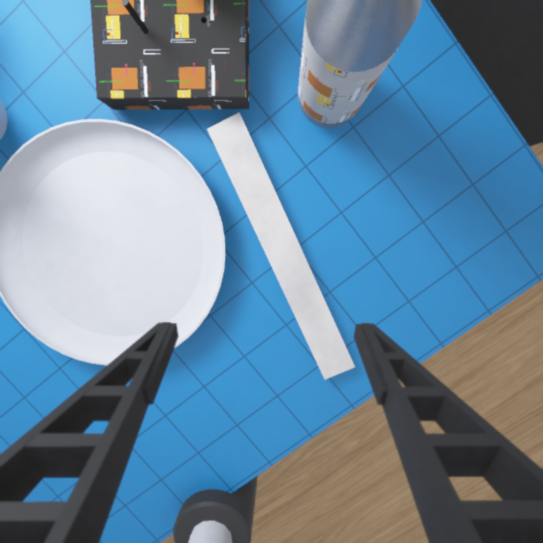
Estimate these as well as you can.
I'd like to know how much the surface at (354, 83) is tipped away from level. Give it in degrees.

90

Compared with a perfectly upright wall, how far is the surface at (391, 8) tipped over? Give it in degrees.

25

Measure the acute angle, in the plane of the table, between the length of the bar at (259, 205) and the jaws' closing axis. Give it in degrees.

64

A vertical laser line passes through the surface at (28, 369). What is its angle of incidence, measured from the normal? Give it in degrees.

0

